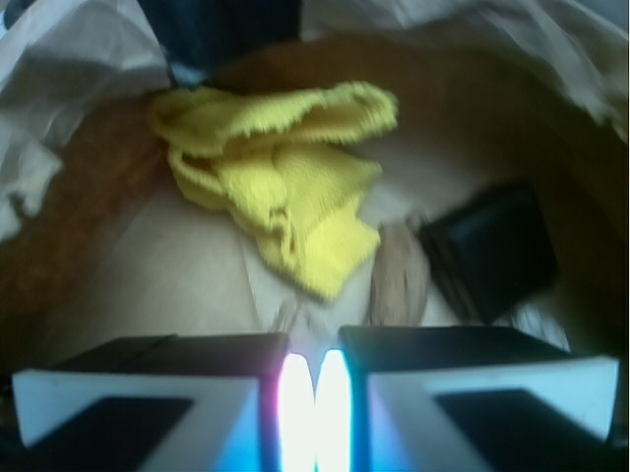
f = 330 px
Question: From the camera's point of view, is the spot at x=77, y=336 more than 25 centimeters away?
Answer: no

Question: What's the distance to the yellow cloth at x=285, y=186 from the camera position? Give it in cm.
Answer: about 12.7 centimeters

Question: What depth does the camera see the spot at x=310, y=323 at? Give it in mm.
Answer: about 135 millimeters

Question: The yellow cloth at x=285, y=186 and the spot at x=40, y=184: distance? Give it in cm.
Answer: about 8.1 centimeters

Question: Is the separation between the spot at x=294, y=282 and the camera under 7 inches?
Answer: yes

